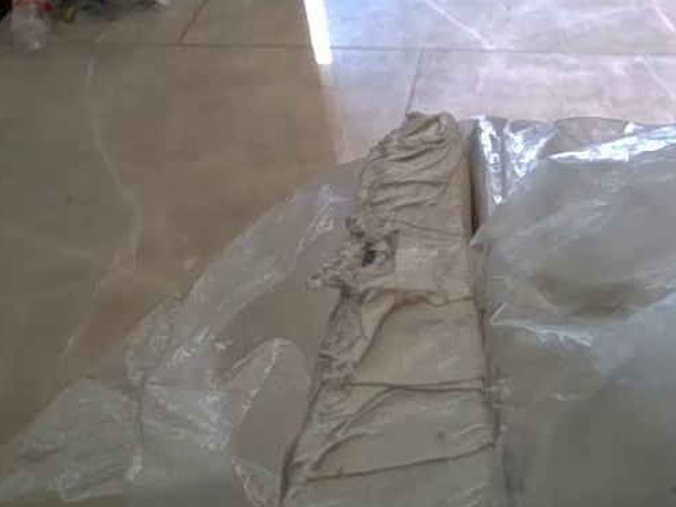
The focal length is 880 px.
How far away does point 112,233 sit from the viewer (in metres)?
1.132

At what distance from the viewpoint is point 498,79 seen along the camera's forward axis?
4.112 ft

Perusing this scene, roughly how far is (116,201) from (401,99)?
0.417 m

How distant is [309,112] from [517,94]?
0.973 feet

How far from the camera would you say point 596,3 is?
53.58 inches

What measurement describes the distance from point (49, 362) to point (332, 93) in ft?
1.799

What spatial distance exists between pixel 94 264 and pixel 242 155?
0.247m

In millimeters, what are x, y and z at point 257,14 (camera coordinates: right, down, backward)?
(-134, -402, -1465)

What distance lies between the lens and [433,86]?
1.262m

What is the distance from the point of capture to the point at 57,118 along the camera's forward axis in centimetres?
132.3

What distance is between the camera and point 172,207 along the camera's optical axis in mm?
1151

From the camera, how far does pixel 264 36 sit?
1.414 m

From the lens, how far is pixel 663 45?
126.3 centimetres

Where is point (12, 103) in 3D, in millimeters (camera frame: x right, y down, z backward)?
(-498, -232, -1368)

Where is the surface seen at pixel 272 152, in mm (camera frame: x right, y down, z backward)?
(-88, -138, -1201)

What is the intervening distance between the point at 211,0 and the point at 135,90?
26.4 cm

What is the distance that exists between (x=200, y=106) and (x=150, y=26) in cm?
26.8

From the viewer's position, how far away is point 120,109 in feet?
4.331
